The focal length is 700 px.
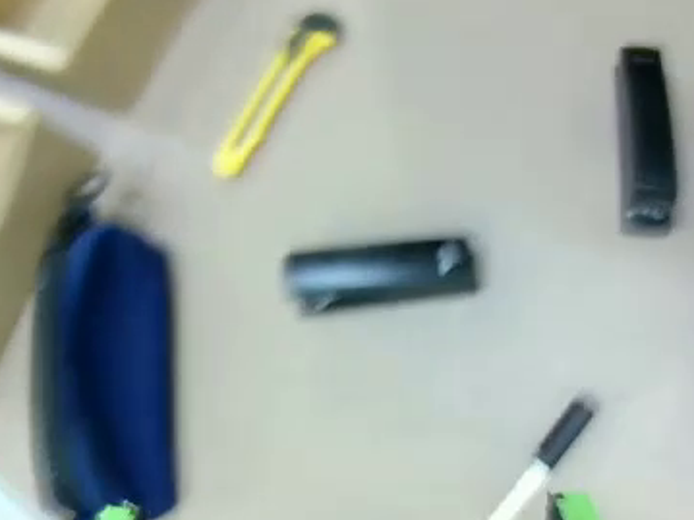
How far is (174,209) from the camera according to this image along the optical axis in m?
0.52

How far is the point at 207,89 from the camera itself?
0.54m

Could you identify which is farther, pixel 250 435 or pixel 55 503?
pixel 250 435

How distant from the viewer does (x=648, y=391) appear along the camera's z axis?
39.1 centimetres

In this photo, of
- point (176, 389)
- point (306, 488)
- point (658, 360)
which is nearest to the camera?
point (658, 360)

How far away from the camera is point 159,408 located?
18.06 inches

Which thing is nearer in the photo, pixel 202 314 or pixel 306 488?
pixel 306 488

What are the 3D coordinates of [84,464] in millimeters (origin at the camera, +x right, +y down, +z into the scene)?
(-162, 124, 402)

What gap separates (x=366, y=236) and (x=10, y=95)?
385 millimetres

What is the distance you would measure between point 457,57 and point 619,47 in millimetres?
115

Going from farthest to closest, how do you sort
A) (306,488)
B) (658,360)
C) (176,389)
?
1. (176,389)
2. (306,488)
3. (658,360)

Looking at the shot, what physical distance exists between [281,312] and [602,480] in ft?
0.77

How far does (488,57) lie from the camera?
48.1cm

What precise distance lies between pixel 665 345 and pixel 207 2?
441 mm

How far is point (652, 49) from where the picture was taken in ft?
1.36

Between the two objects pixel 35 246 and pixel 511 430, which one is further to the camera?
pixel 35 246

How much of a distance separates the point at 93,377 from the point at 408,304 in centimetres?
20.7

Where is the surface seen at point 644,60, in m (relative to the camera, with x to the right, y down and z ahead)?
(0.187, -0.129, 0.410)

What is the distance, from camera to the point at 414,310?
447 mm

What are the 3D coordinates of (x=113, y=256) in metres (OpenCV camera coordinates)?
(-0.154, -0.004, 0.452)

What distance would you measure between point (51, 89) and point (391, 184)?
0.33 m

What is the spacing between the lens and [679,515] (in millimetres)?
364

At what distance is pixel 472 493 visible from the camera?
0.41m
